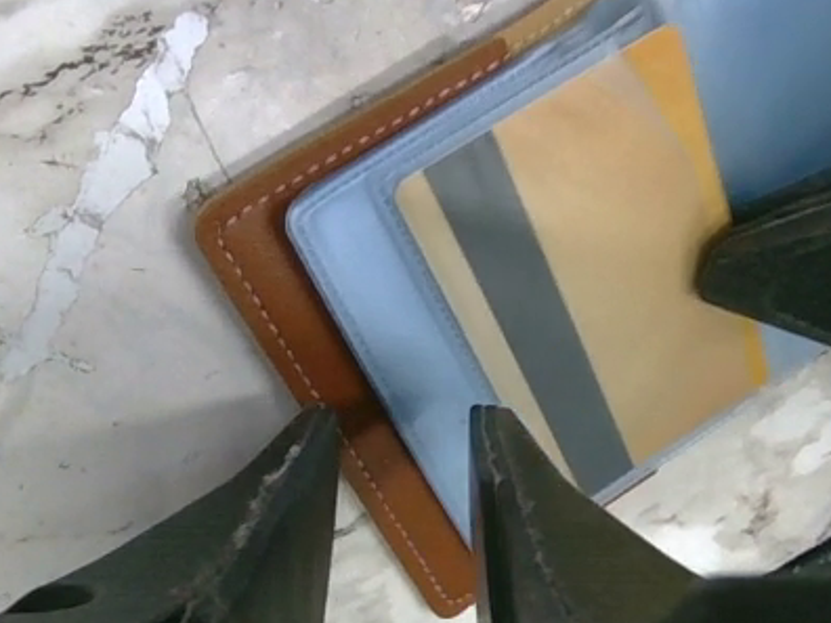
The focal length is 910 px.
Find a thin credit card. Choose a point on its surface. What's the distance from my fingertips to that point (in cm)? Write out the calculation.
Where the fingertips would meet: pixel (407, 425), depth: about 14.9 cm
Thin credit card: pixel (563, 217), depth: about 16.1 cm
Forward = object depth - fingertip depth = 16.1 - 14.9 = 1.2 cm
Right of the fingertips: about 2.7 cm
Down from the fingertips: about -3.5 cm
Total distance = sqrt(forward^2 + right^2 + down^2) = sqrt(1.2^2 + 2.7^2 + (-3.5)^2) = 4.6 cm
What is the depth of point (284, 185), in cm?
14.1
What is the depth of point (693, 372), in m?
0.187
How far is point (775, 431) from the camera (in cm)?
22.2
